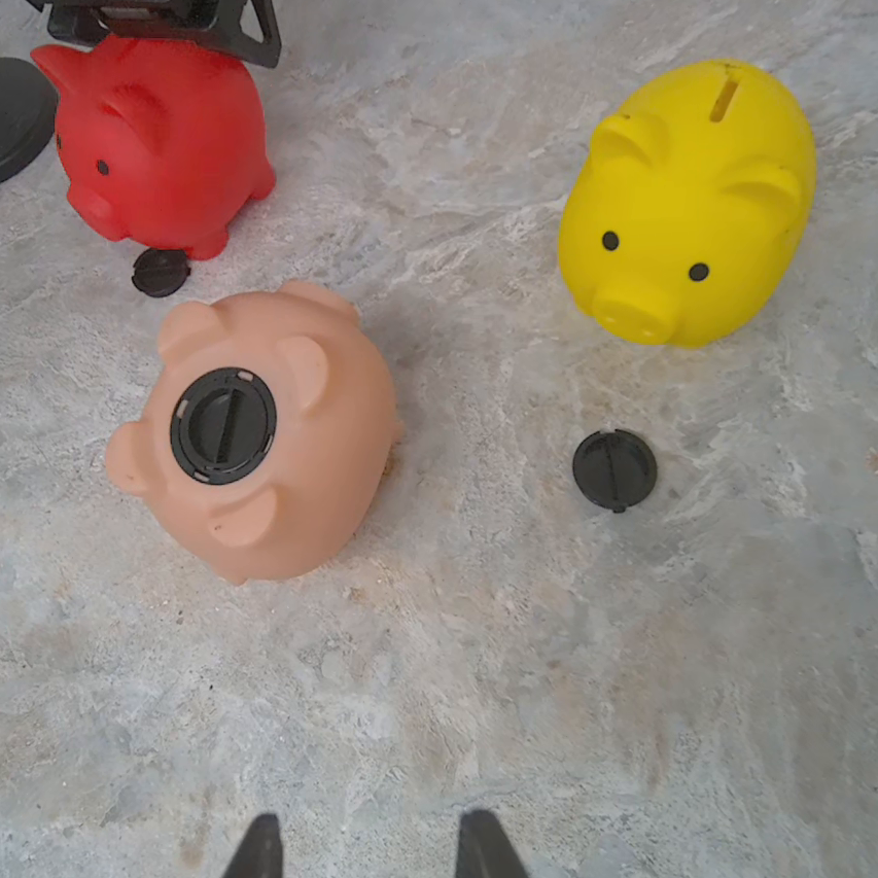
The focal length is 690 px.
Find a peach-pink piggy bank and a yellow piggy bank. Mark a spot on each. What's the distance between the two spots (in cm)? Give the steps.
Peach-pink piggy bank: at (252, 455), depth ≈ 26.2 cm
Yellow piggy bank: at (692, 194), depth ≈ 27.1 cm
Offset across the image ≈ 19.6 cm
Depth offset = 27.1 − 26.2 = 0.9 cm
Distance = √(offset across the image² + depth offset²) = √(19.6² + 0.9²) = 19.6 cm
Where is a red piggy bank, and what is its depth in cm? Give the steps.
Pixel: (156, 104)
Edge pixels: (63, 163), (264, 127)
Apparent span = √((264 − 63)² + (163 − 127)²) = 204 px
Actual span ≈ 11.2 cm
Depth = focal length × actual span ÷ apparent span = 690 × 11.2 ÷ 204 = 37.9 cm
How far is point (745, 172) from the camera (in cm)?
26.0
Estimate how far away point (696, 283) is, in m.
0.284
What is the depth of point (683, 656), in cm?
29.4
